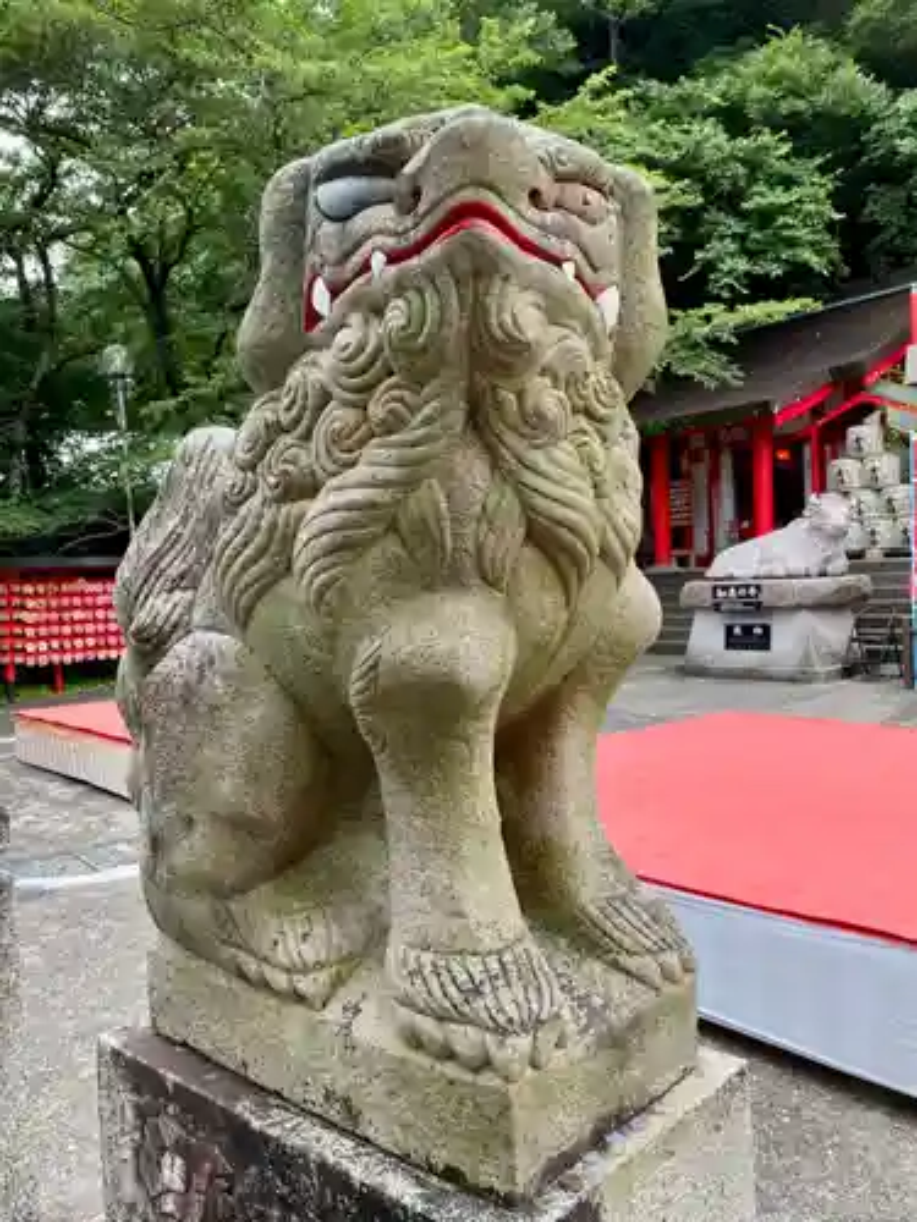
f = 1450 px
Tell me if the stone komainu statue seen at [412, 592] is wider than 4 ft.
No
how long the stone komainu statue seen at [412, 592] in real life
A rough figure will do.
About 3 ft
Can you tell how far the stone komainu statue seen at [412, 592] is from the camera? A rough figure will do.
About 4 ft
